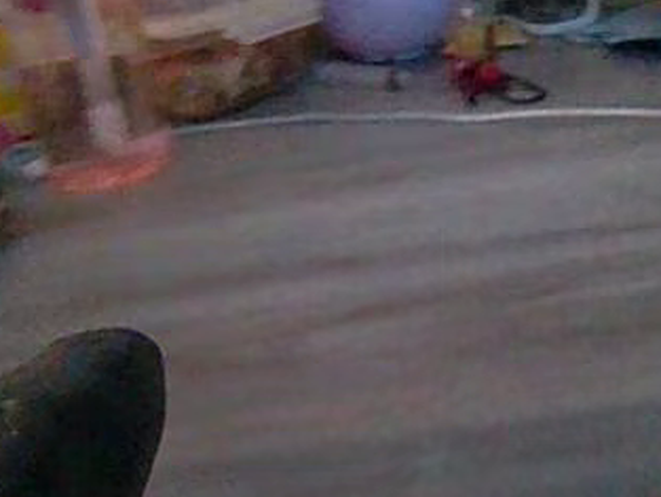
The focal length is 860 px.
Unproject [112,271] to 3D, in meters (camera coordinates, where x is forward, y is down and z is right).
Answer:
(0.369, 0.010, -0.092)

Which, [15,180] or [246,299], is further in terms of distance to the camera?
[15,180]

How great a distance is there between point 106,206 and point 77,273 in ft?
0.243

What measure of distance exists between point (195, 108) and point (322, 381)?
31.0 centimetres

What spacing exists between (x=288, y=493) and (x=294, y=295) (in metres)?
0.113

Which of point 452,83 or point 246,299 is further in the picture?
point 452,83

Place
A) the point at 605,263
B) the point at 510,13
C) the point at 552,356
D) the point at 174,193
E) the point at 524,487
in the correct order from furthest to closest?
1. the point at 510,13
2. the point at 174,193
3. the point at 605,263
4. the point at 552,356
5. the point at 524,487

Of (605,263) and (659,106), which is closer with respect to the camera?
(605,263)

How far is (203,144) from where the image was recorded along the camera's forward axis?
0.506m

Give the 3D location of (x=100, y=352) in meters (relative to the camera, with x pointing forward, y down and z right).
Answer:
(0.091, 0.011, -0.024)

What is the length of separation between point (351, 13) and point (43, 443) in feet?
1.870

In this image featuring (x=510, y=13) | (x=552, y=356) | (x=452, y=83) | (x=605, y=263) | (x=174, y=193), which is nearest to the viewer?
(x=552, y=356)

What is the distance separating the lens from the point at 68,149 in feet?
1.545

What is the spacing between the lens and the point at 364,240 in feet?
1.213

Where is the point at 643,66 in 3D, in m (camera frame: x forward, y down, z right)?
(0.559, -0.118, 0.204)

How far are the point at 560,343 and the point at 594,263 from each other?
60 mm

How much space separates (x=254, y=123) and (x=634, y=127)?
0.221 metres

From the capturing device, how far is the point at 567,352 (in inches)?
10.92

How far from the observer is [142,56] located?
1.542ft

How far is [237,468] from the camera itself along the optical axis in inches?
9.57

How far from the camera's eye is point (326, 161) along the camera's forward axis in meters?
0.462

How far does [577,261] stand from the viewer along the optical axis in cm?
33.4

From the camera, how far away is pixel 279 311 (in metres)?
0.322
